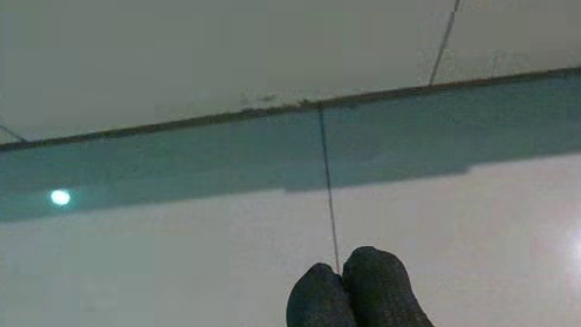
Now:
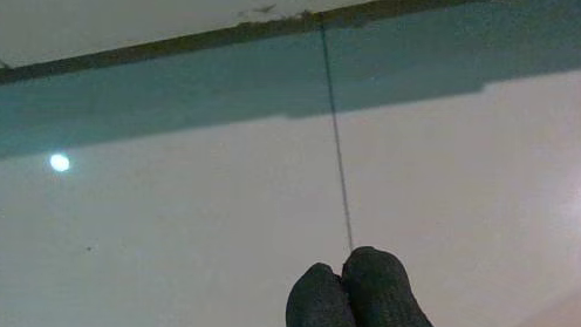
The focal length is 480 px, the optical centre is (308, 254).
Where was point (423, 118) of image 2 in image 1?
[412, 197]
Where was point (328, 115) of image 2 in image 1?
[324, 190]
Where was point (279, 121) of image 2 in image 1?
[277, 195]
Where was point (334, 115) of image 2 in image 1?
[329, 190]
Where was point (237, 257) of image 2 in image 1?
[233, 324]
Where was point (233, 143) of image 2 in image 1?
[233, 215]
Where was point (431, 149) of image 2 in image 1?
[420, 226]
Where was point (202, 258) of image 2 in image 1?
[199, 324]
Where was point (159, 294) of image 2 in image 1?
out of view
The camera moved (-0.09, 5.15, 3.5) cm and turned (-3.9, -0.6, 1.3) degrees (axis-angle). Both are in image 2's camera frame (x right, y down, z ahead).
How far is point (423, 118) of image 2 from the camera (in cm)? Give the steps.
Same point in image 1: (412, 197)
Lens distortion: small
With the camera's turn undone = (412, 197) rotated by (3.9, 0.6, -1.3) degrees = (417, 161)
Parallax in y = 161 - 118 = 43 px
Pixels from centre = 161 - 254 = -93 px
Depth = (focal length * move down - pixels from centre * move ahead) / parallax = (480 * 5.15 - (-93) * 3.5) / 43 = (2472 - (-325.5)) / 43 = 2797.5 / 43 = 65.1 cm
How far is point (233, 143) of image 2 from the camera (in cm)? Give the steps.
Same point in image 1: (233, 215)
Lens distortion: small
With the camera's turn undone = (233, 215) rotated by (3.9, 0.6, -1.3) degrees = (236, 184)
Parallax in y = 184 - 143 = 41 px
Pixels from centre = 184 - 254 = -70 px
Depth = (focal length * move down - pixels from centre * move ahead) / parallax = (480 * 5.15 - (-70) * 3.5) / 41 = (2472 - (-245)) / 41 = 2717 / 41 = 66.3 cm
